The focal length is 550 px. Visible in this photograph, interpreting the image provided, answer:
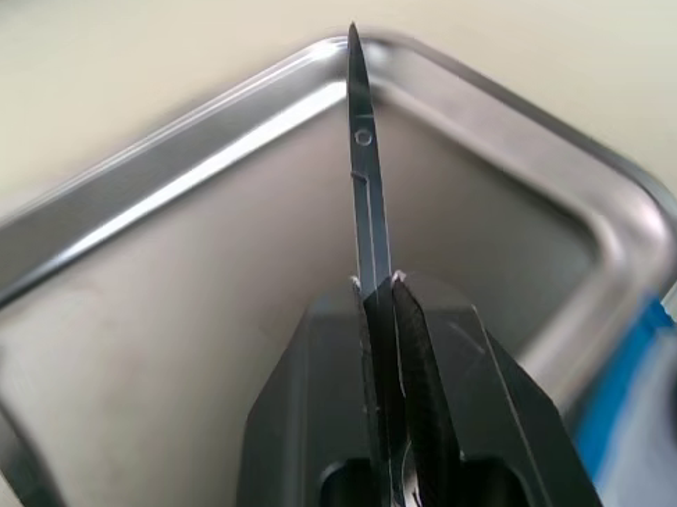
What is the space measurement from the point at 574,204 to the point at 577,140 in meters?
0.026

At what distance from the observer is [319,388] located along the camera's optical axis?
65mm

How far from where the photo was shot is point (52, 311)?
0.195 m

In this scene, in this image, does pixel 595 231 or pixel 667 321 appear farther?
pixel 595 231

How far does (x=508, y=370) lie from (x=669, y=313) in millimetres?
151

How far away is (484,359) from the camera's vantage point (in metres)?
0.068

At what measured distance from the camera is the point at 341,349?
0.231 feet

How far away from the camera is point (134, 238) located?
21.2cm

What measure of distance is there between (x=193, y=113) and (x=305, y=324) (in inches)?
6.80

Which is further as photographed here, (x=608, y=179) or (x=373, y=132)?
(x=608, y=179)

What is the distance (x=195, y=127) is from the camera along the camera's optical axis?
0.737ft

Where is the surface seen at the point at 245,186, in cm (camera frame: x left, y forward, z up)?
(3.9, 23.0, 2.8)

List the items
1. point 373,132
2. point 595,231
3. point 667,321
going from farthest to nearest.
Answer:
point 595,231, point 667,321, point 373,132

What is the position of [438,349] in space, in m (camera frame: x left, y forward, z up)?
(-0.013, 0.069, -0.012)

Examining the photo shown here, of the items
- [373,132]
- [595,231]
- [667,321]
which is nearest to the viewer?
[373,132]

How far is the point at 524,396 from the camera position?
0.064 meters

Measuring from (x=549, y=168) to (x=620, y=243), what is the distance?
4.2cm

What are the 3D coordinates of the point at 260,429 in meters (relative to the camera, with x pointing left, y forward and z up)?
(0.009, 0.062, -0.020)

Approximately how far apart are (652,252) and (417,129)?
0.109 m

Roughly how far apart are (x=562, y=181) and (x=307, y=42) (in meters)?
0.146

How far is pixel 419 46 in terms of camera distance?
25.0 centimetres

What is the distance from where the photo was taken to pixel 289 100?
24.9 cm

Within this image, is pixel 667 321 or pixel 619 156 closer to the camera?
pixel 667 321
